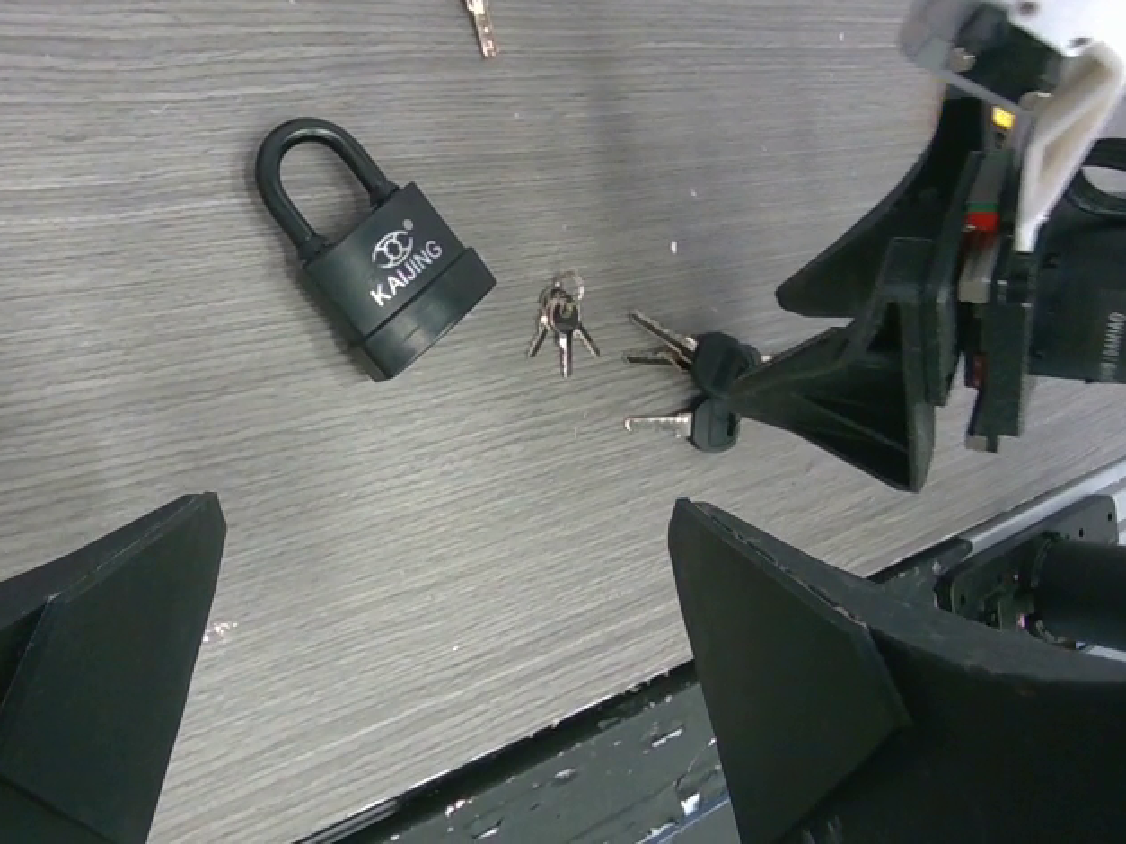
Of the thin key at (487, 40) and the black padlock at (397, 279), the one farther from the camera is the thin key.
